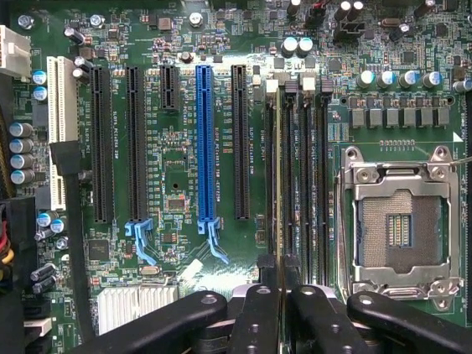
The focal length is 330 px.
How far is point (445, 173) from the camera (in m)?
0.199
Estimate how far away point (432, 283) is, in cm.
20.0
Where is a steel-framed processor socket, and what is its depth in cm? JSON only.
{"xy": [399, 224], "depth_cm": 20.0}
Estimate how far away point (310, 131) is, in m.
0.199
